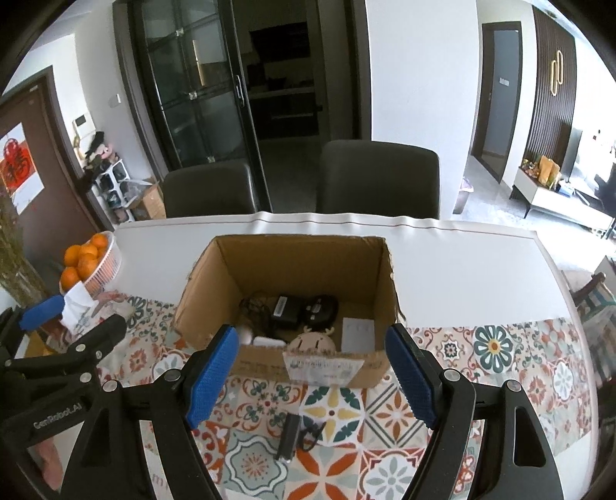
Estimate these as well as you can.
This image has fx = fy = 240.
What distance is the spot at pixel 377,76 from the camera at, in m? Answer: Approx. 0.873 m
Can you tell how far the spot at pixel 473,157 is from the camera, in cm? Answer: Approx. 255.7 cm
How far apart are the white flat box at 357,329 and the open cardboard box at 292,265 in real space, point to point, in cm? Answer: Approx. 13.3 cm
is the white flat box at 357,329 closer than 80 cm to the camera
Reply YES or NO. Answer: YES
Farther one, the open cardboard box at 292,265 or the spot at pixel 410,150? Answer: The spot at pixel 410,150
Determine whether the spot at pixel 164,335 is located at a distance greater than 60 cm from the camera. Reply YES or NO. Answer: NO
